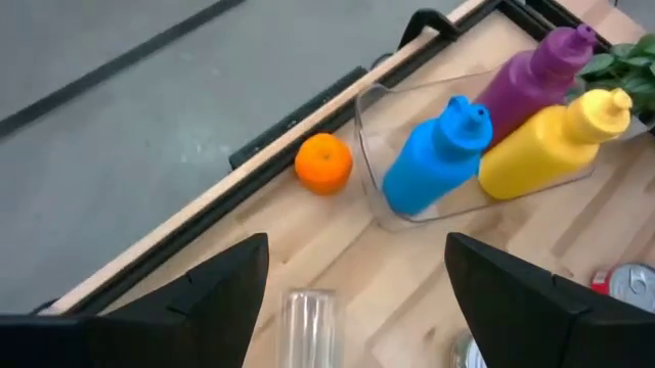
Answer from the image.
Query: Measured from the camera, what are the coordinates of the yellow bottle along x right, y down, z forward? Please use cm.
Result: (22.1, -3.9, 33.2)
